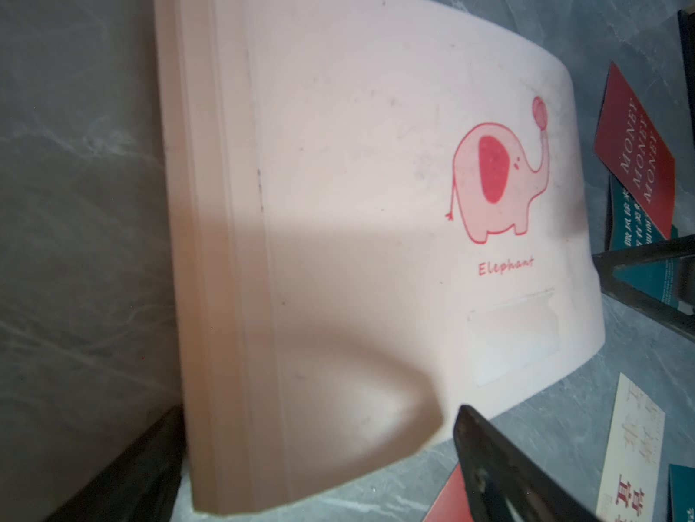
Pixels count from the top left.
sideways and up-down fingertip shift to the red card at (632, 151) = right by 27.4 cm, up by 4.9 cm
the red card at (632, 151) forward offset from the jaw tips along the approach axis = 20.7 cm
